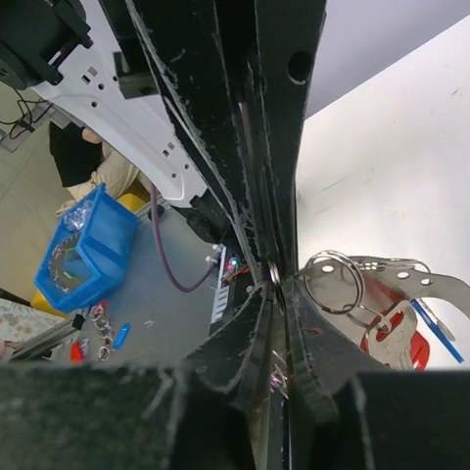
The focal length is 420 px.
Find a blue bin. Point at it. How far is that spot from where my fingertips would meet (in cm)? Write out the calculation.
Where the fingertips would meet: pixel (278, 289), depth ≈ 14.9 cm
Blue bin: pixel (107, 234), depth ≈ 87.1 cm
Forward = object depth - fingertip depth = 87.1 - 14.9 = 72.2 cm
Right of the fingertips ≈ -36.1 cm
Down from the fingertips ≈ -2.6 cm
Total distance = sqrt(forward^2 + right^2 + down^2) = sqrt(72.2^2 + (-36.1)^2 + (-2.6)^2) = 80.8 cm
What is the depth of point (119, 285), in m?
0.84
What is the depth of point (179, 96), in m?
0.12
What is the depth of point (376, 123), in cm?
61.3
